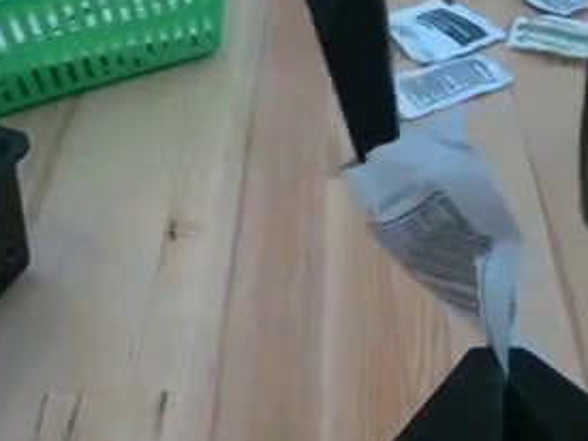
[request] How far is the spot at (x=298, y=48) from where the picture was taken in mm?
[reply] Approximately 366 millimeters.
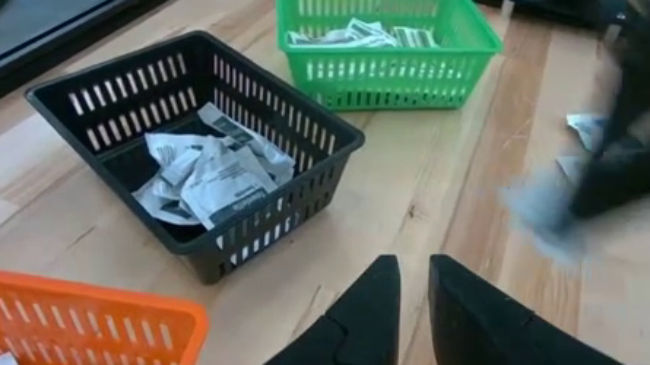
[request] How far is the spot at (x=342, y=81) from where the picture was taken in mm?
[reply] Approximately 333 millimeters.
